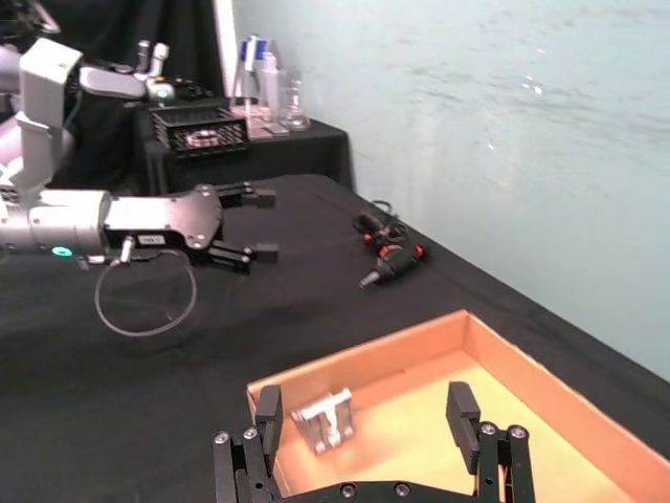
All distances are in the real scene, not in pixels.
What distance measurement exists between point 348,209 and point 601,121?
408 millimetres

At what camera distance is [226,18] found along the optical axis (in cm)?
217.2

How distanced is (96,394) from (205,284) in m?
0.174

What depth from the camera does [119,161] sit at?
89.85 inches

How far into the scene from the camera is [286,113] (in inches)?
53.25

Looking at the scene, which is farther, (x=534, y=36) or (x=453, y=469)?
(x=534, y=36)

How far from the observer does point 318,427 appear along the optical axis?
0.282 m

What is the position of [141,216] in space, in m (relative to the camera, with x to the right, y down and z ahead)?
(-0.169, -0.032, 0.361)

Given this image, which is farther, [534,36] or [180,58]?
[180,58]

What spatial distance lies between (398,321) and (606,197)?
440 mm

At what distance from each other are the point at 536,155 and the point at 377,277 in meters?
0.447

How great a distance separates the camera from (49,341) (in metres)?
0.398

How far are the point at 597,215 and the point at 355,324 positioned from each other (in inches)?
18.86

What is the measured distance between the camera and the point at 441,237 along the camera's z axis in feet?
3.376

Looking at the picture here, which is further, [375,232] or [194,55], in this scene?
[194,55]

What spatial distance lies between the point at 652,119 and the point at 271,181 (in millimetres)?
626

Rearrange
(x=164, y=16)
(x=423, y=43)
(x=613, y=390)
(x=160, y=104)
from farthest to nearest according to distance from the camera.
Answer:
(x=164, y=16), (x=160, y=104), (x=423, y=43), (x=613, y=390)

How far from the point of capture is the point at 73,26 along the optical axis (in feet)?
6.038

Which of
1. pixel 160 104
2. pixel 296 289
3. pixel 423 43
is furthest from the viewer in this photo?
pixel 160 104

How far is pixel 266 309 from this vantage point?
0.445 metres

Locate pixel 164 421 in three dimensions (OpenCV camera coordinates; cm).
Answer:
(-13.0, 13.0, 31.4)

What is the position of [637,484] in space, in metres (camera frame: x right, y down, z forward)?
(0.190, 0.146, 0.257)

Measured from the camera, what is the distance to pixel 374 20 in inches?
42.44
